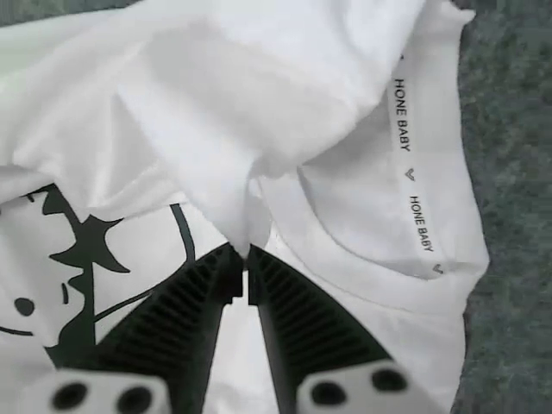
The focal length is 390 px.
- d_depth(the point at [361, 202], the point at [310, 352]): 8.6 centimetres
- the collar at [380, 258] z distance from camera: 18.1 centimetres
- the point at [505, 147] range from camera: 16.2 centimetres
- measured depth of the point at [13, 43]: 15.1 centimetres
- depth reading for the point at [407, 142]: 16.5 centimetres
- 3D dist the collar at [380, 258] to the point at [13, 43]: 17.7 centimetres
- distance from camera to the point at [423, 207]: 17.4 centimetres
